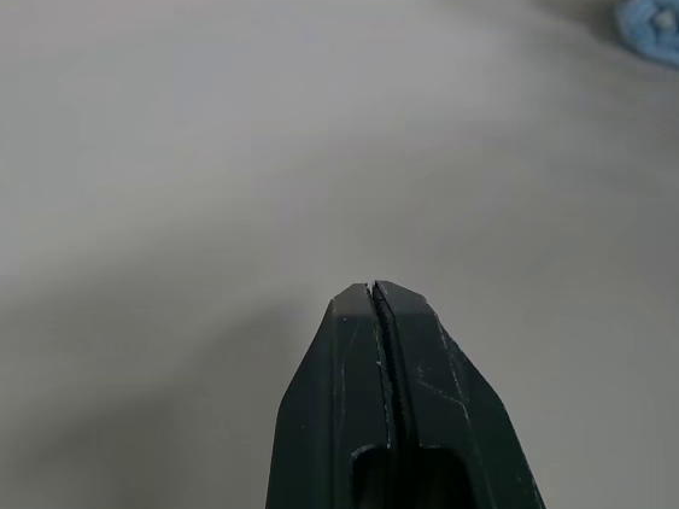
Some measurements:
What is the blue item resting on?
It appears to be resting on a plain pale grey surface.
Is the spot at pixel (520, 485) further back in the scene than the spot at pixel (631, 12)? (yes/no)
no
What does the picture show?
A closed dark gripper is seen over a plain pale grey surface, with part of a blue, fabric-like item at the top right edge.
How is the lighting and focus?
The lighting is dim with soft shadows, and the gripper is fairly sharp while the background is blurry.
Distance from camera to the blue cloth located at (672, 28): does it exceed 600 millimetres? (yes/no)
no
